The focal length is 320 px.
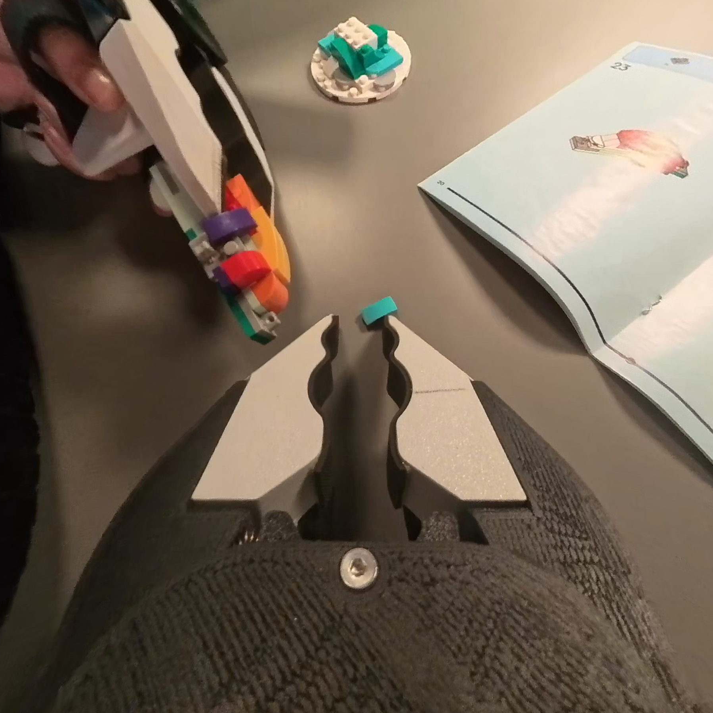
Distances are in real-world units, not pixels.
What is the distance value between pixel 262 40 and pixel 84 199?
6.38 inches

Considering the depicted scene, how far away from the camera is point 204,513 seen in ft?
0.208

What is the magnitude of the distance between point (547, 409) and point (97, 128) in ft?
0.715

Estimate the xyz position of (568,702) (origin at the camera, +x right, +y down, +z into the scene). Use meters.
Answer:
(0.025, 0.041, 0.039)

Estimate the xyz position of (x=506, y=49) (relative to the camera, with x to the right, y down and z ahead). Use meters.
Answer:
(0.098, -0.199, 0.199)

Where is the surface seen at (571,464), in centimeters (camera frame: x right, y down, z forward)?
(9.0, 4.5, 13.3)

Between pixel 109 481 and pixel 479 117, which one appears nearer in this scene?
pixel 109 481

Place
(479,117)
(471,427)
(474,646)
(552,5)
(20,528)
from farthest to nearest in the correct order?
(552,5), (479,117), (20,528), (471,427), (474,646)

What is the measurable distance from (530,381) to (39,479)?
0.742ft

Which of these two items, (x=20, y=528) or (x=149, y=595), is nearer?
(x=149, y=595)

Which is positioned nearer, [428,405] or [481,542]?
[481,542]

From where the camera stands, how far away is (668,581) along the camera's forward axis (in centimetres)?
11.9

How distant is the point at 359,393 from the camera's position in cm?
14.8

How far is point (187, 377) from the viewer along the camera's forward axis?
156 mm

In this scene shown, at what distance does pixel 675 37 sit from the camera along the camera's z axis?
19.1 centimetres

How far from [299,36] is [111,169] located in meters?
0.160

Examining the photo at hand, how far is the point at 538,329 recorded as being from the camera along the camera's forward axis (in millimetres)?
149

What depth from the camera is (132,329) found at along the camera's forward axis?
165 millimetres

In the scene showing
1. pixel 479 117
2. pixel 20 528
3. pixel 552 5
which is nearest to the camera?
pixel 20 528

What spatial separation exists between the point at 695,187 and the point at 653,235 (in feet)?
0.112

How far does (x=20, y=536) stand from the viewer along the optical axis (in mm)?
139

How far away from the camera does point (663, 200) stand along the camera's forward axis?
0.146m

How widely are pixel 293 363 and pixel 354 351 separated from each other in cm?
5.4
